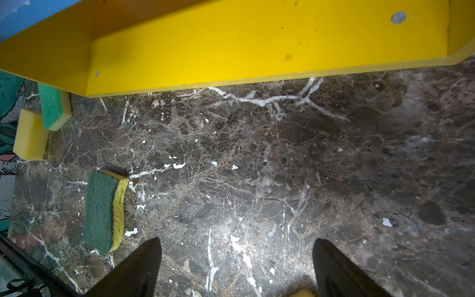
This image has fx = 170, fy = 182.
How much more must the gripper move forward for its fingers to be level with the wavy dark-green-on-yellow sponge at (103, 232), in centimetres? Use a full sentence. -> Measured along the approach axis, the fingertips are short of the wavy dark-green-on-yellow sponge at (103, 232) by 11.9 cm.
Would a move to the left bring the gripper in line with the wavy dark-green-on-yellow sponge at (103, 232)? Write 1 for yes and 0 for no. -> 1
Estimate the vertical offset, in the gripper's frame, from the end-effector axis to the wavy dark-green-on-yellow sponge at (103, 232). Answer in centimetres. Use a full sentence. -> The TCP, moving up or down in the tool frame to center on the wavy dark-green-on-yellow sponge at (103, 232), needs to go 13.1 cm down.
